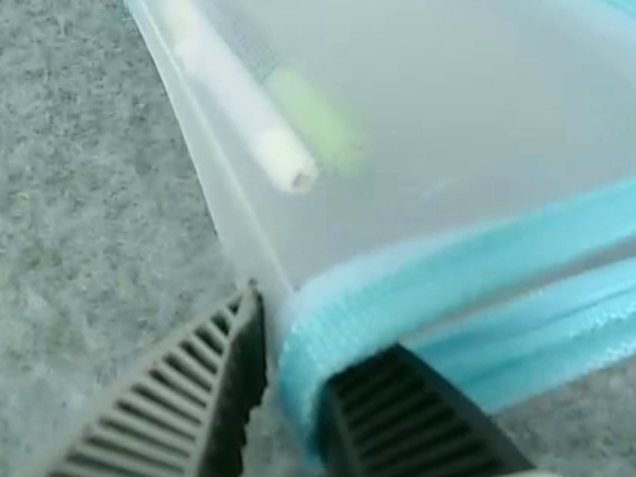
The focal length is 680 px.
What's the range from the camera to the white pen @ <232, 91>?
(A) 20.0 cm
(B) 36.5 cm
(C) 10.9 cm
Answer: A
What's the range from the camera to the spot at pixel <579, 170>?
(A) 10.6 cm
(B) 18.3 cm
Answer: B
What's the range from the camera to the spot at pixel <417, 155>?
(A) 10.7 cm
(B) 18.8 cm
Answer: B
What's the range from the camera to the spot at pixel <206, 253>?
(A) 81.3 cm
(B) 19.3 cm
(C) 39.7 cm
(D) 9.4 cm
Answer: B
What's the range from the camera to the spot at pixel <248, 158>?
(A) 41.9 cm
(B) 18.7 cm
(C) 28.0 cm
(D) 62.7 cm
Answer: B
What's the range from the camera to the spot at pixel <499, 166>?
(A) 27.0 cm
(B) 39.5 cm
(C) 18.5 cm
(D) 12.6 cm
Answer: C
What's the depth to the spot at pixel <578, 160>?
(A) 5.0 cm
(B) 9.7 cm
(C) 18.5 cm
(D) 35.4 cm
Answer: C
